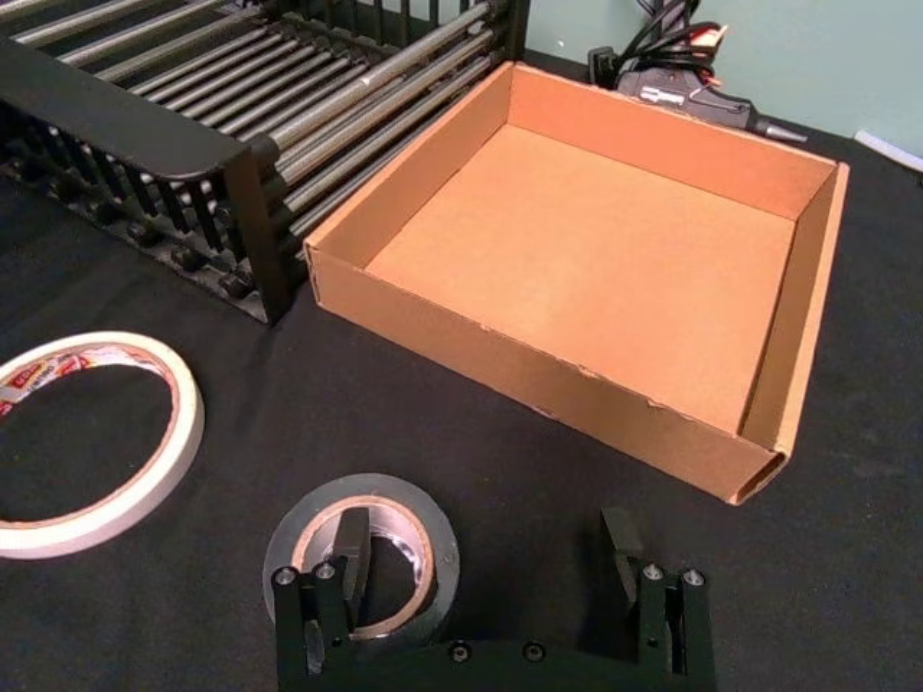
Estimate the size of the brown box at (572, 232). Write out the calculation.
True size ≈ 20.1 cm
Opposite edges: (404, 152), (813, 346)
Size in pixels = sqrt((813 - 404)^2 + (346 - 152)^2) = 453 px
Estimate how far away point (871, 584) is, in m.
0.200
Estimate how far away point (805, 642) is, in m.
0.187
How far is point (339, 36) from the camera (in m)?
0.410
